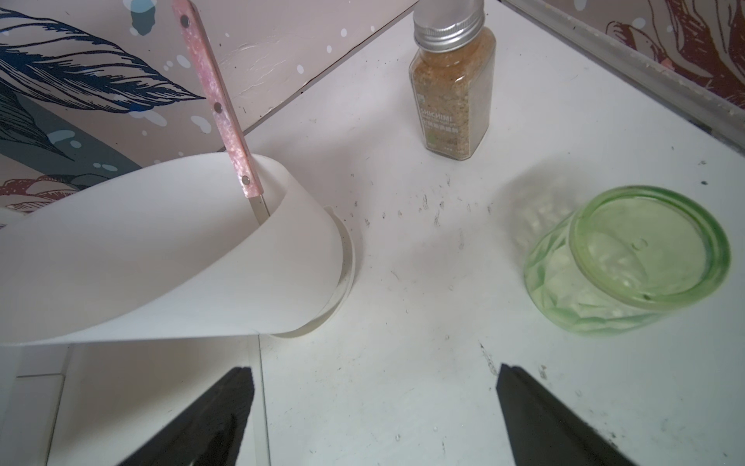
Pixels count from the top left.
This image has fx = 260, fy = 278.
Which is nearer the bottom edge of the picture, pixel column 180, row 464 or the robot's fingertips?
pixel column 180, row 464
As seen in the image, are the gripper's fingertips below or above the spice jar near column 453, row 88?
below
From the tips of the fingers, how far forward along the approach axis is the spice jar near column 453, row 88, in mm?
about 141 mm
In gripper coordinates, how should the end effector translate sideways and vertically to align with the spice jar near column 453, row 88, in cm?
right by 5.3 cm, then up by 8.9 cm
